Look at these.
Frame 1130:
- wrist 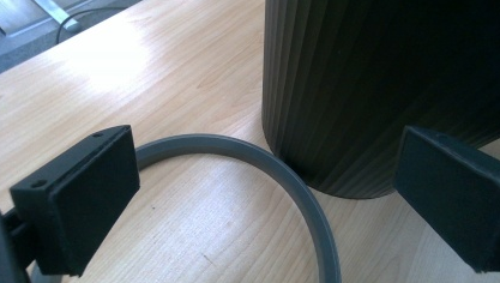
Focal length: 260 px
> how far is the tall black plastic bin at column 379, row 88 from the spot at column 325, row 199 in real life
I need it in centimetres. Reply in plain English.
Around 15.8 cm, point to point.
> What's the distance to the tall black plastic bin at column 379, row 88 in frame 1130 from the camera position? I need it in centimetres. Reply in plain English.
Roughly 14.2 cm.
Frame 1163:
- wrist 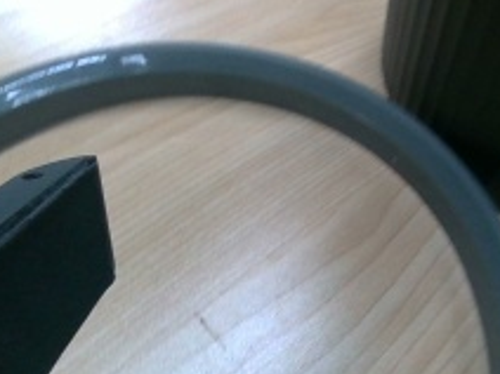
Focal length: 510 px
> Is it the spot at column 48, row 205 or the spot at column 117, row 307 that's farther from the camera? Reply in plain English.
The spot at column 117, row 307 is the farther one.
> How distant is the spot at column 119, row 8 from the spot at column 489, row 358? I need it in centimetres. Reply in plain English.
Straight line: 24.9 cm.
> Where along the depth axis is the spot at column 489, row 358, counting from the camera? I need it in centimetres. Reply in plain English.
17.2 cm or so.
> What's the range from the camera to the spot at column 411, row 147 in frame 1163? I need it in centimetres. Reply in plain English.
20.5 cm or so.
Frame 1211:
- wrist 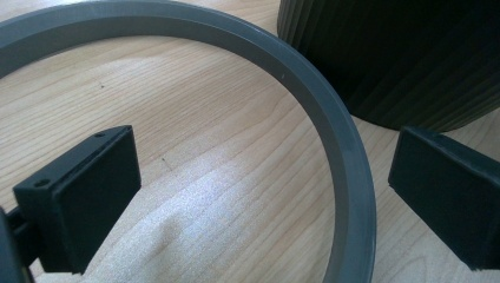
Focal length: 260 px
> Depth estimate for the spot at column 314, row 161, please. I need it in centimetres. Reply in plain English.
It's roughly 16.4 cm from the lens.
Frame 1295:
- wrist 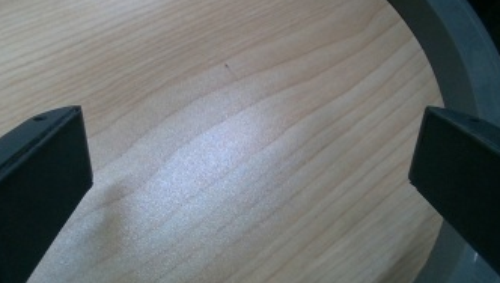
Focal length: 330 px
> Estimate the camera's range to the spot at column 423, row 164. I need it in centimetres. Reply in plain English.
Estimated at 9.3 cm.
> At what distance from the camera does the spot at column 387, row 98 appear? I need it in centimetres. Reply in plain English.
About 15.3 cm from the camera.
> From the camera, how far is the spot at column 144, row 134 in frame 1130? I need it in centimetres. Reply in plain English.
30.4 cm, roughly.
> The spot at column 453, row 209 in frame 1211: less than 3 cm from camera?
no
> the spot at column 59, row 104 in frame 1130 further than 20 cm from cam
yes
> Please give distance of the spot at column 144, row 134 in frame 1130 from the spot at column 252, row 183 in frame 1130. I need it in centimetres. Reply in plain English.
Around 13.9 cm.
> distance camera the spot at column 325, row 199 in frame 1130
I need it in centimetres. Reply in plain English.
27.1 cm, roughly.
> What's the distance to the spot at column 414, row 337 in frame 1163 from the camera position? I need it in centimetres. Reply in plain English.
The spot at column 414, row 337 in frame 1163 sits about 18.0 cm away.
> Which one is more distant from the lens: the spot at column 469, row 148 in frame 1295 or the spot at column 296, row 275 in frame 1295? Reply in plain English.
The spot at column 296, row 275 in frame 1295 is the more distant one.
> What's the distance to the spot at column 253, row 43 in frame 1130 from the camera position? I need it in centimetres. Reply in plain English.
39.1 cm, roughly.
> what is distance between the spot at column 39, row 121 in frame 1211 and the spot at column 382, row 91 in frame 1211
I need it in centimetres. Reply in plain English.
It comes to 21.2 cm.
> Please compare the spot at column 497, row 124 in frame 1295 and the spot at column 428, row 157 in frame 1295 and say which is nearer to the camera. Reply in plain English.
The spot at column 428, row 157 in frame 1295 is nearer.
